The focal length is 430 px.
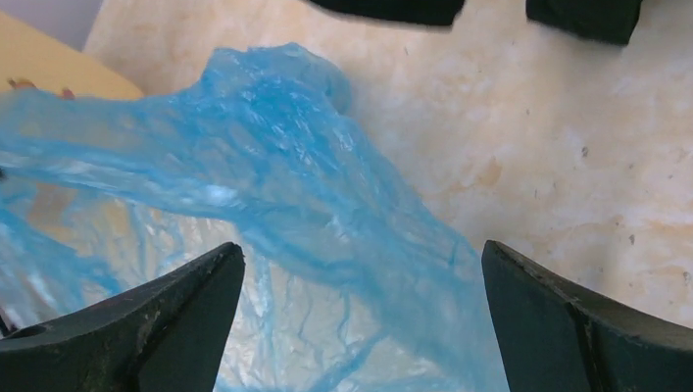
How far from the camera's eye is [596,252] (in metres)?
0.23

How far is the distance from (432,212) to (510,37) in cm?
13.2

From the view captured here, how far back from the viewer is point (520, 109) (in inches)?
10.58

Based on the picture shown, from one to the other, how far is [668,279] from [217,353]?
0.22 metres

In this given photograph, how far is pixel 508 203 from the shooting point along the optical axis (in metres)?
0.26

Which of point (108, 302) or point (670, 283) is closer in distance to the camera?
point (108, 302)

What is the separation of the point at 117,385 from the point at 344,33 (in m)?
0.35

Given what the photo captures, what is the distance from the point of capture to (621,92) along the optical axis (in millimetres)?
237

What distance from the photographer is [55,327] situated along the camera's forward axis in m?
0.08

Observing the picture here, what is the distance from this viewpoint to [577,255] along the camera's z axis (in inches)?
9.09

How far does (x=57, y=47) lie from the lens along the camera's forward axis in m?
0.42

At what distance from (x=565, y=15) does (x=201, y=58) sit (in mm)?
393

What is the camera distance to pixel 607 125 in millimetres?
238

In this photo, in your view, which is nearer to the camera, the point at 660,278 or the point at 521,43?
the point at 660,278

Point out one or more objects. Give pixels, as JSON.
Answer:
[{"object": "film", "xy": [290, 189]}]

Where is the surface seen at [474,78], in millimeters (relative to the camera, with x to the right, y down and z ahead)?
(91, -83, 292)

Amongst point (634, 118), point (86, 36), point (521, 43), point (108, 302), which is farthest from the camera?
point (86, 36)

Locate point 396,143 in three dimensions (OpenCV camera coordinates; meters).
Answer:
(0.038, -0.039, 0.315)
